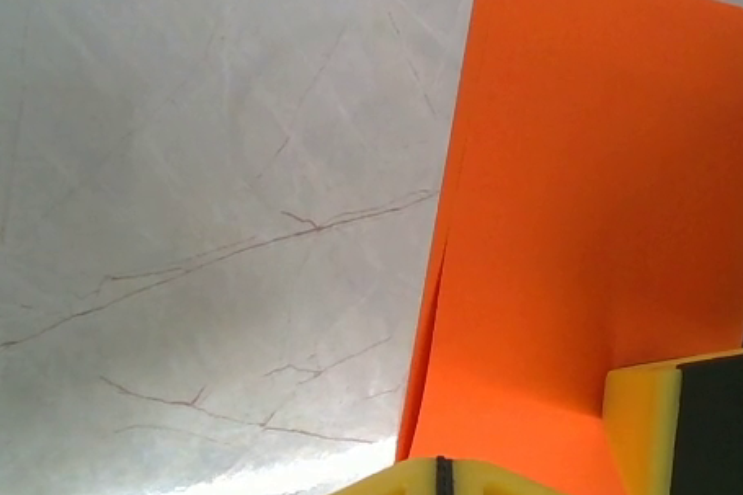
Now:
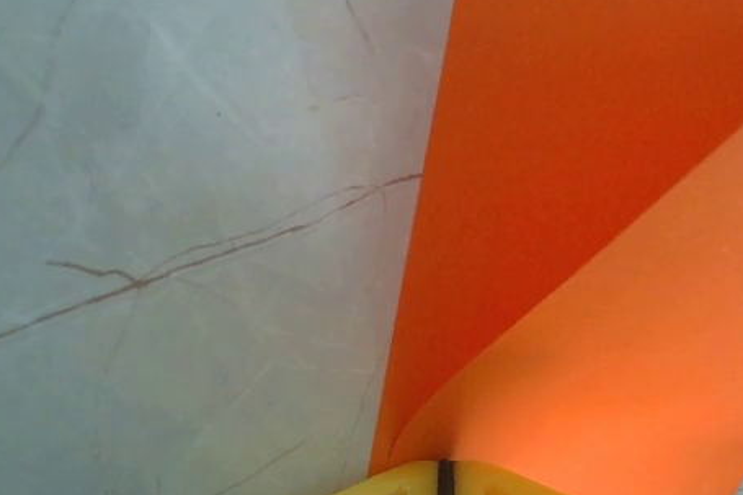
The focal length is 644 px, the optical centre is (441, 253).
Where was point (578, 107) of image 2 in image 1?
[549, 155]
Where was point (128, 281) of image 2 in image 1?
[313, 226]
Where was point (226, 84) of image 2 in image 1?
[365, 131]
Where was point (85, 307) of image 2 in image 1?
[293, 237]
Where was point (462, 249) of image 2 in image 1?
[482, 232]
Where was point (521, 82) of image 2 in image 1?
[515, 139]
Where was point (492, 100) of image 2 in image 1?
[498, 148]
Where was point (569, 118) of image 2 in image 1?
[543, 161]
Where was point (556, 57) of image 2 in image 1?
[534, 127]
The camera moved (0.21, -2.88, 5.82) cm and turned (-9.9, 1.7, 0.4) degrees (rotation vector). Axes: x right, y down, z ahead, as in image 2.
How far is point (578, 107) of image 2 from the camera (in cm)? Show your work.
Match in image 1: (549, 155)
Lens distortion: small
With the camera's turn undone = (549, 155) rotated by (9.9, -1.7, -0.4) degrees = (532, 37)
Disparity in y = 37 - 107 = -70 px
Pixels from centre = 37 - 253 = -216 px
Depth = (focal length · move down - pixels from centre · move ahead) / disparity = (644 · (-2.88) - (-216) · 5.82) / (-70) = (-1854.72 - (-1257.12)) / (-70) = -597.6 / (-70) = 8.5 cm
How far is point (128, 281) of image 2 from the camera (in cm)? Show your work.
Match in image 1: (313, 226)
Lens distortion: small
With the camera's turn undone = (313, 226) rotated by (9.9, -1.7, -0.4) degrees = (289, 113)
Disparity in y = 113 - 281 = -168 px
Pixels from centre = 113 - 253 = -140 px
Depth = (focal length · move down - pixels from centre · move ahead) / disparity = (644 · (-2.88) - (-140) · 5.82) / (-168) = (-1854.72 - (-814.8)) / (-168) = -1039.92 / (-168) = 6.2 cm
